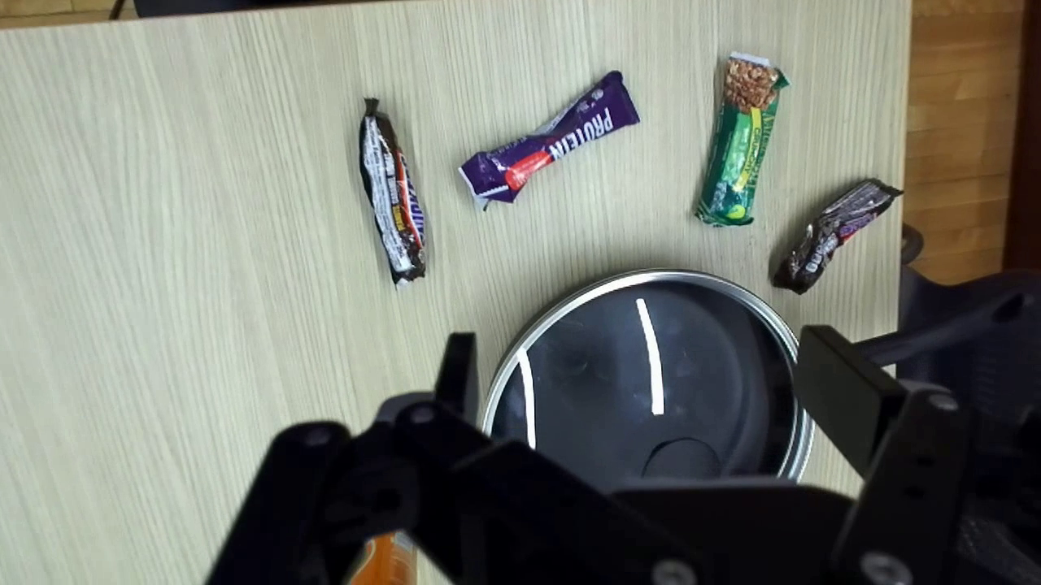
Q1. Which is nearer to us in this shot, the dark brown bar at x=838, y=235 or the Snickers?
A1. The Snickers.

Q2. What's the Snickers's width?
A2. 3.5 centimetres.

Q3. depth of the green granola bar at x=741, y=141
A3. 47.0 centimetres.

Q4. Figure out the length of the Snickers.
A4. 12.4 centimetres.

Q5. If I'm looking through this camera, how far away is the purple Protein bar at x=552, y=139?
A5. 43.6 centimetres.

